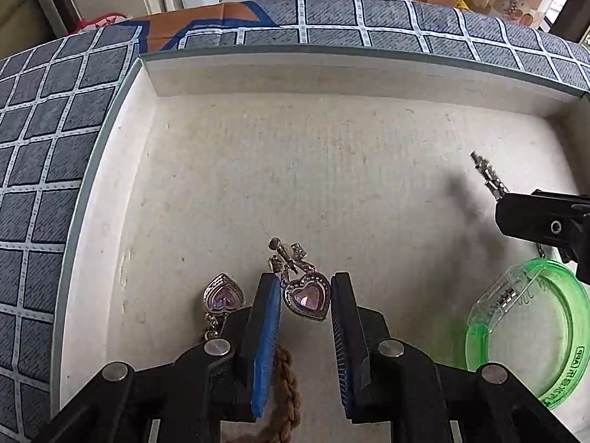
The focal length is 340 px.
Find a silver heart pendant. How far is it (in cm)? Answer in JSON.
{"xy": [307, 295], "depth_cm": 13.4}
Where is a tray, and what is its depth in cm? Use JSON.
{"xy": [341, 155], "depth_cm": 17.1}
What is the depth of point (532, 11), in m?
0.673
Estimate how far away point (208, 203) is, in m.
0.159
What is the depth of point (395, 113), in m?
0.184
